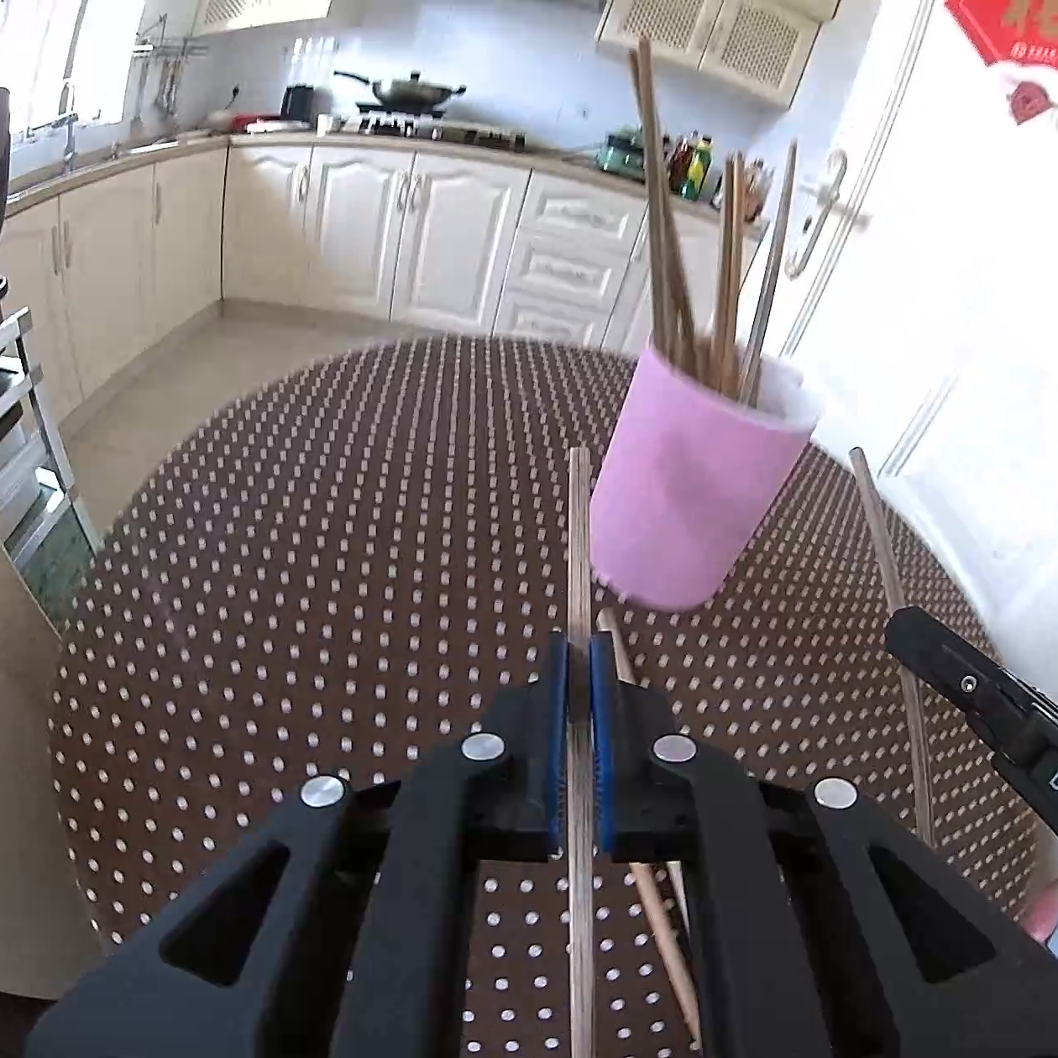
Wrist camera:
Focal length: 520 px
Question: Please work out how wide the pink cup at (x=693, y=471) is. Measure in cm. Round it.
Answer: 8 cm

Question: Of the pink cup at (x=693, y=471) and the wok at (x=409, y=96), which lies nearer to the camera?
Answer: the pink cup

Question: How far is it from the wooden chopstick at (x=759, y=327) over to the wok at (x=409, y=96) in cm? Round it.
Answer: 195 cm

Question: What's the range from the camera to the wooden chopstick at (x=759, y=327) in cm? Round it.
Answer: 24 cm

